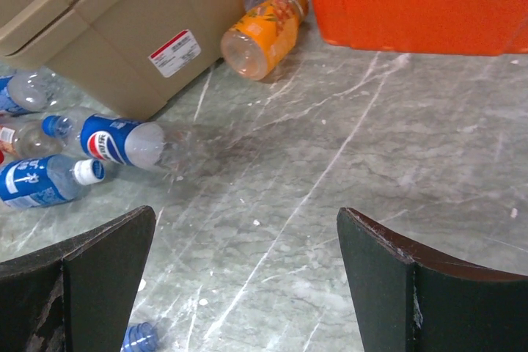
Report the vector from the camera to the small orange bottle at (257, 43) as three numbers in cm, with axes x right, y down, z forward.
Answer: 0.0, -13.4, 32.6
